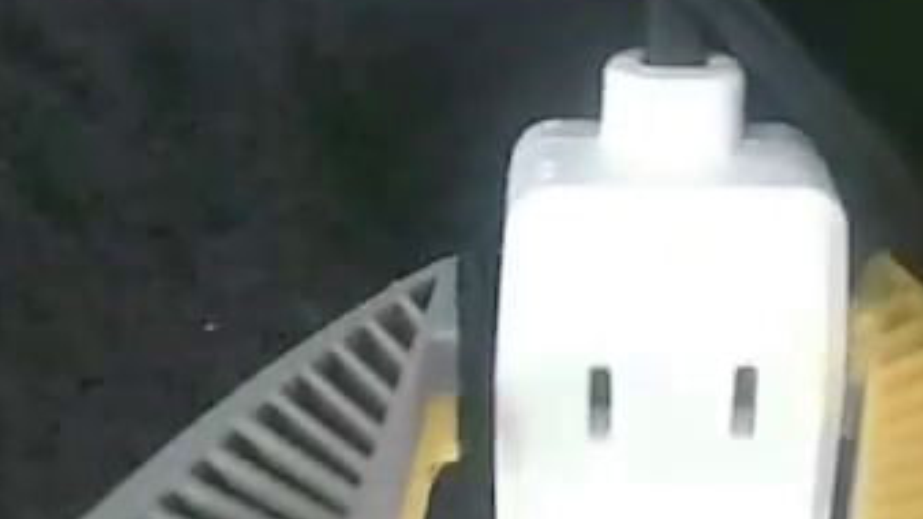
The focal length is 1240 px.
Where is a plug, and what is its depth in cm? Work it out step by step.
Pixel: (673, 255)
Edge pixels: (498, 360), (842, 371)
Span in pixels = √((842 - 498)² + (371 - 360)²) = 344 px
Physical span ≈ 3.1 cm
Distance = focal length · physical span / span in pixels = 1240 · 3.1 / 344 = 11.2 cm
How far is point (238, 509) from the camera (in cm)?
9.2
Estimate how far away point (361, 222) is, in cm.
12.2
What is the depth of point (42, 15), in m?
0.11
